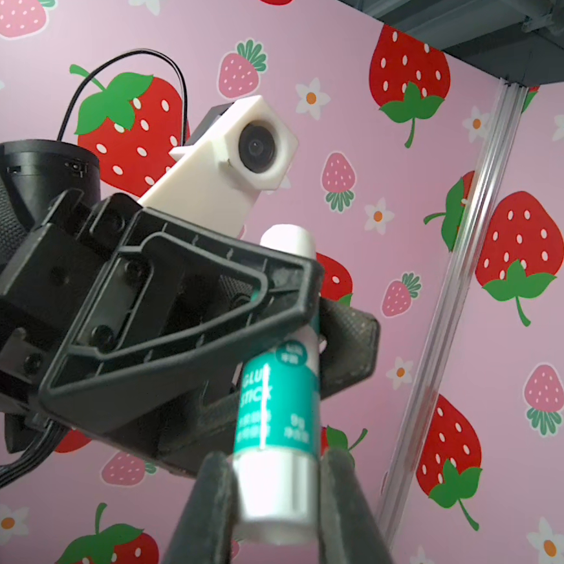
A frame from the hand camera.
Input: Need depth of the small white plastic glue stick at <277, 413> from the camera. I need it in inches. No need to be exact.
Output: 4in
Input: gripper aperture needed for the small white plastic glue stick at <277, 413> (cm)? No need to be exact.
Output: 2cm
